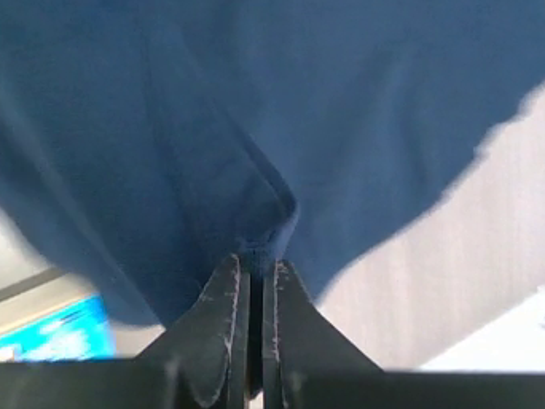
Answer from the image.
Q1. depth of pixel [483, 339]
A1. 573 mm.

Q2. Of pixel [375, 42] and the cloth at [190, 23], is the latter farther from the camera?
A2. No.

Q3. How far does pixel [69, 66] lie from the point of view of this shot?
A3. 250 mm.

